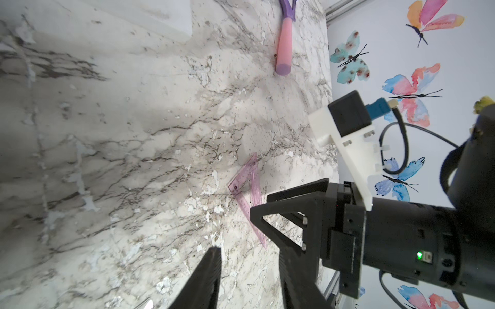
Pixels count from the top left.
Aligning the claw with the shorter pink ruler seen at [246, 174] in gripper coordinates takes 0.4cm left and 3.7cm down.
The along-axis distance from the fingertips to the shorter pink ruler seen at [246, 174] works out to 13.7cm.
